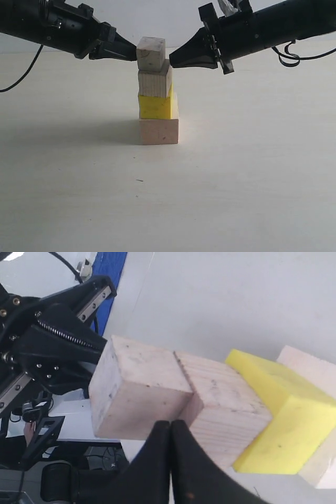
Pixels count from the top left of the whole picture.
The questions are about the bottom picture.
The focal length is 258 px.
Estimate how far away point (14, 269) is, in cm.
186.9
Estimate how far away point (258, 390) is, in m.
0.17
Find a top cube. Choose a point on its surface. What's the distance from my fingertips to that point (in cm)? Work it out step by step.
Where the fingertips would meet: pixel (170, 440), depth ≈ 12.0 cm
Top cube: pixel (139, 389), depth ≈ 12.2 cm
Forward = object depth - fingertip depth = 12.2 - 12.0 = 0.2 cm
Right of the fingertips ≈ -1.5 cm
Down from the fingertips ≈ -2.3 cm
Distance = sqrt(forward^2 + right^2 + down^2) = sqrt(0.2^2 + (-1.5)^2 + (-2.3)^2) = 2.8 cm
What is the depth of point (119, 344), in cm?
14.2
